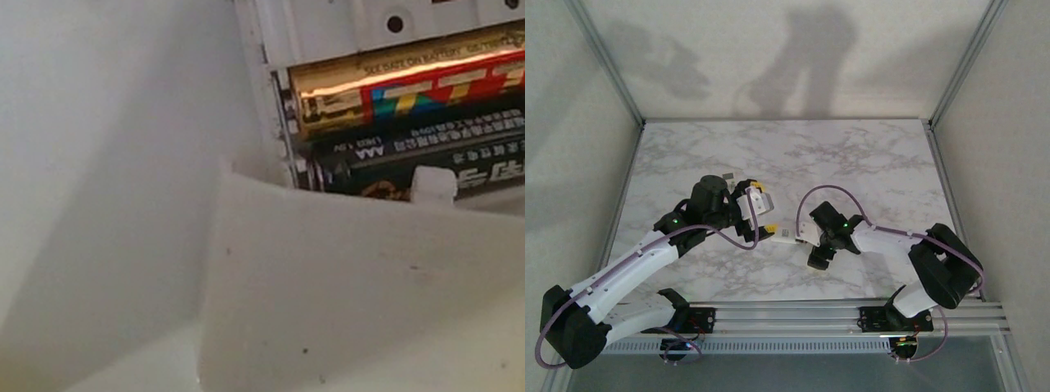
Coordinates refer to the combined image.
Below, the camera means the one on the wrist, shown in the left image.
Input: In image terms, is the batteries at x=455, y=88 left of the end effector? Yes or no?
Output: No
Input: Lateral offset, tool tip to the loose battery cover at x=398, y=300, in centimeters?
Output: 1.5 centimeters to the right, approximately.
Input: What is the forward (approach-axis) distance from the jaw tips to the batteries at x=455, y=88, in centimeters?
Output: 0.8 centimeters or so.
